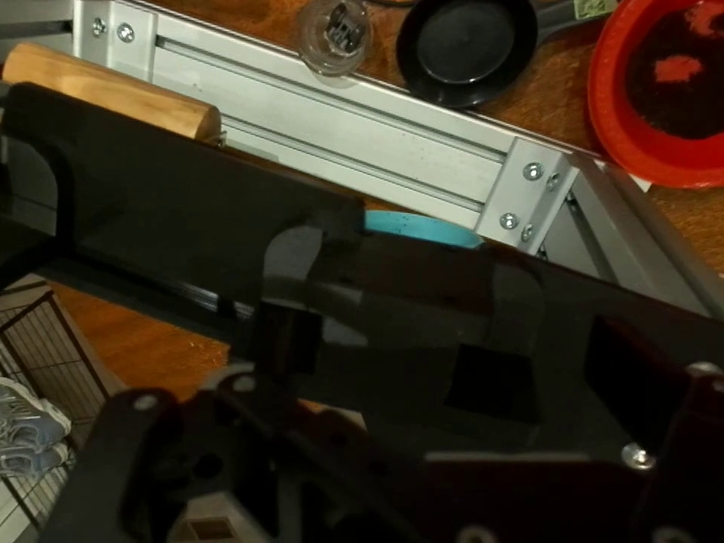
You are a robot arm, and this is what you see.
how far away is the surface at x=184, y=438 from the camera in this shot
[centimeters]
10.9 centimeters.

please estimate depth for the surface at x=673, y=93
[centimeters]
40.0 centimeters.

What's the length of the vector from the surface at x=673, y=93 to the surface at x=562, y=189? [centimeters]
11.9 centimeters.

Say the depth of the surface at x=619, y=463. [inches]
8.7 inches.

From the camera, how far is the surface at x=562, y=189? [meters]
0.365 meters.

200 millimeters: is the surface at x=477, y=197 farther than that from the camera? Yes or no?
Yes.

